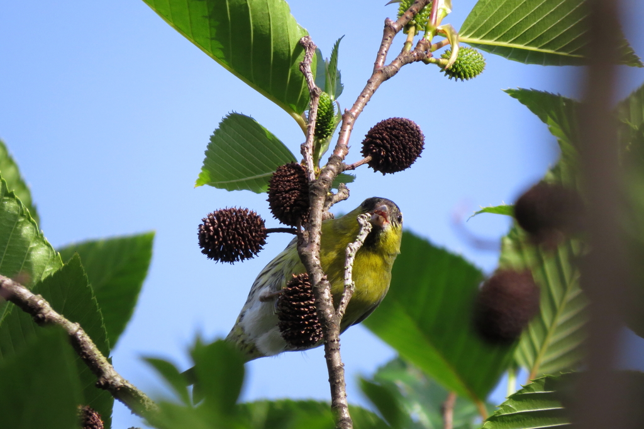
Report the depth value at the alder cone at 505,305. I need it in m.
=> 0.230 meters
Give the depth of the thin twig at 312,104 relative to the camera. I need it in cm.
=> 29.0 centimeters
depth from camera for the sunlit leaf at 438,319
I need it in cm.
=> 26.9 centimeters
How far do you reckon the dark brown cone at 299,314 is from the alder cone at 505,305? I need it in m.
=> 0.083 meters
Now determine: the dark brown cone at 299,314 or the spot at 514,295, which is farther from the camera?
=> The dark brown cone at 299,314
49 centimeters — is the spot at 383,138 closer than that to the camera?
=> Yes
